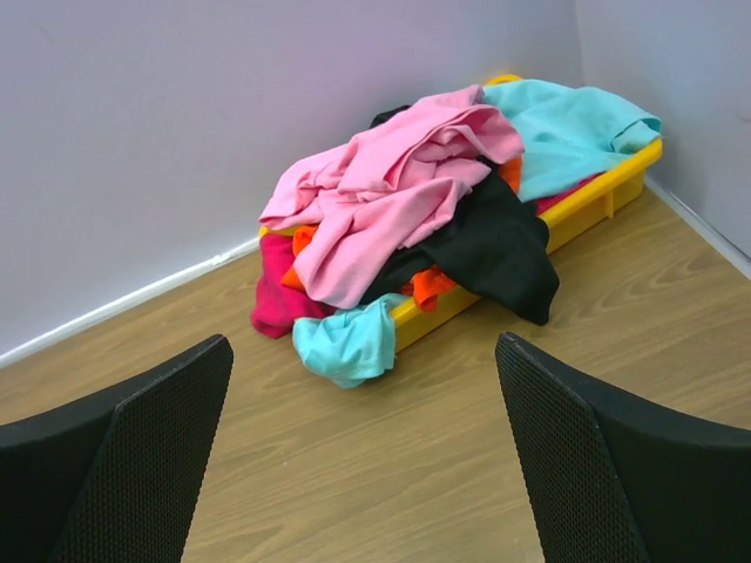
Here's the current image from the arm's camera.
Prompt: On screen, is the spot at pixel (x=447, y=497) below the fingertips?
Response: yes

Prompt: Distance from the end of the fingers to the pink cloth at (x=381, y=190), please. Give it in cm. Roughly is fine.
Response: 26 cm

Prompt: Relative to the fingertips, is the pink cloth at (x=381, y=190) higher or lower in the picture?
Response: higher

